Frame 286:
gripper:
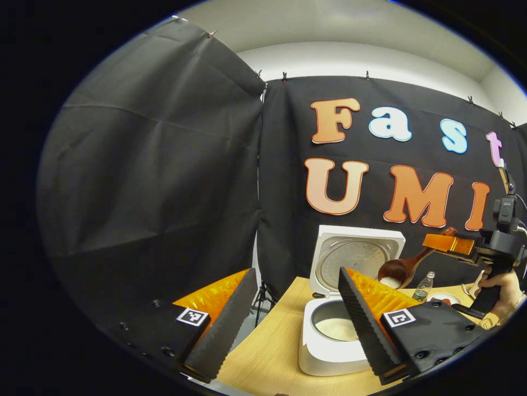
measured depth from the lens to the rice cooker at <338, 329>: 0.330m.
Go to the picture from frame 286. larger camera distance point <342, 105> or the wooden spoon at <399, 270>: Point <342, 105>.
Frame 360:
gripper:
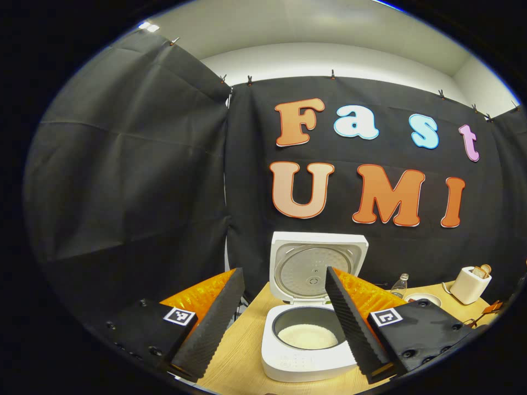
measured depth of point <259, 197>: 0.979m.
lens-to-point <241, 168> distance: 0.985m.
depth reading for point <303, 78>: 0.851m.
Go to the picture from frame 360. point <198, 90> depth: 0.722m.
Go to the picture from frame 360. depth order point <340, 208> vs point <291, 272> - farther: Point <340, 208>.
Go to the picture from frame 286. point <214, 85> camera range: 0.617m.
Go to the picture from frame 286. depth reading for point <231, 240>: 0.830m.
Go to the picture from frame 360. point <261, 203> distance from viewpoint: 0.979m.
